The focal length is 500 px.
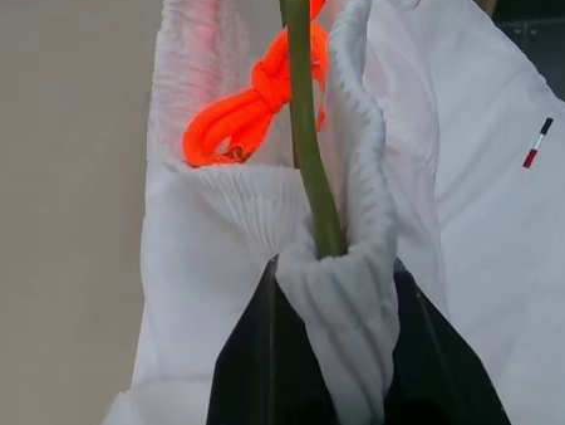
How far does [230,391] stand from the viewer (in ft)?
0.19

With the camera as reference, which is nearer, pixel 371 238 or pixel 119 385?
pixel 371 238

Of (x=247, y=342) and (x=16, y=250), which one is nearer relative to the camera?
(x=247, y=342)

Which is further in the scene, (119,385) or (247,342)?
(119,385)

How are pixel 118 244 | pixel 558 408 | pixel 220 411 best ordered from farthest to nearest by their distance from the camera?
1. pixel 118 244
2. pixel 558 408
3. pixel 220 411

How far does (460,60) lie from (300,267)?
0.917 ft

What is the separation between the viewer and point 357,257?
0.206 feet

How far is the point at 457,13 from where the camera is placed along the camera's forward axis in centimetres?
32.3

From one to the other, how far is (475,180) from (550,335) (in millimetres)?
83

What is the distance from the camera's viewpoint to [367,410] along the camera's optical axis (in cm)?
6.2

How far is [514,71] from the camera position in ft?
0.97

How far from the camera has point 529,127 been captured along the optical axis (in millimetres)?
269

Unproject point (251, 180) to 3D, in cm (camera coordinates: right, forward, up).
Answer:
(-0.6, 9.1, 0.6)

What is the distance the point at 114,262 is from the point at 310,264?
20.7 cm

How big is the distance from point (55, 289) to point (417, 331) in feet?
0.74

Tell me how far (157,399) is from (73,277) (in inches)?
4.19

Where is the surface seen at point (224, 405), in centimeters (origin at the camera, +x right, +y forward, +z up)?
(-0.7, 5.8, -2.3)

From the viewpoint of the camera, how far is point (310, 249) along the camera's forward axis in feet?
0.23

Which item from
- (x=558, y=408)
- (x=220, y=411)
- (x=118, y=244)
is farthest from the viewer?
(x=118, y=244)

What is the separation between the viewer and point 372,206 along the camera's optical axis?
2.63 inches

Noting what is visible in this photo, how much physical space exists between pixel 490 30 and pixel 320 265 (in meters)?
0.31

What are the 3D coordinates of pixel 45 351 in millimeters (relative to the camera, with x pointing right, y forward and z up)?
(-111, 226, -65)

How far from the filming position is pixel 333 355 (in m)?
0.06
